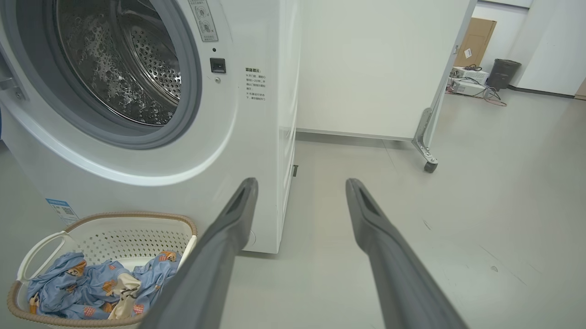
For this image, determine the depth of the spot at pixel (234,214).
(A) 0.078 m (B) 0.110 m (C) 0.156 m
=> A
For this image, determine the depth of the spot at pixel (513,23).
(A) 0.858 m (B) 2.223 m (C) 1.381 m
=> B
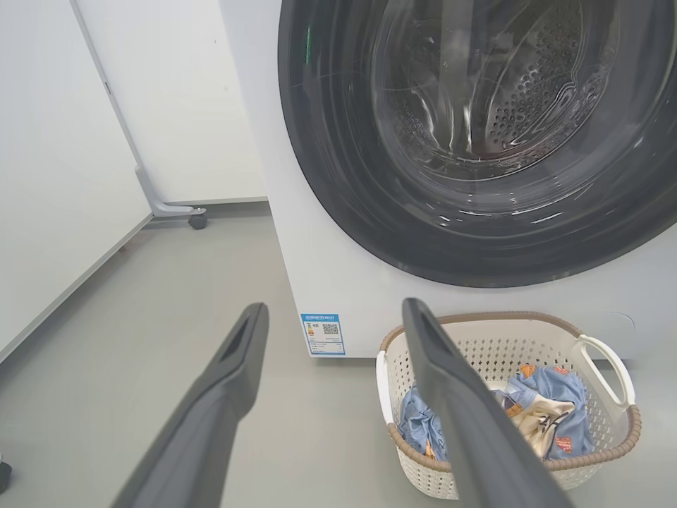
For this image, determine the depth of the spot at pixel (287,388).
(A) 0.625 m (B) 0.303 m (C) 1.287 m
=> A
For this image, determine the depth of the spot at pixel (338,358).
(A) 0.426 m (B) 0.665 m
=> B
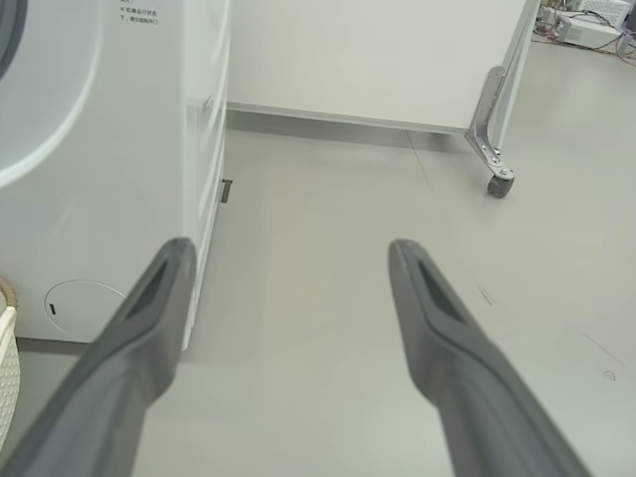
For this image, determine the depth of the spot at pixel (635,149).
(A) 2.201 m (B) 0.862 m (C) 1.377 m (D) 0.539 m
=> C
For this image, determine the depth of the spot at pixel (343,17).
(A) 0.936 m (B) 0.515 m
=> A
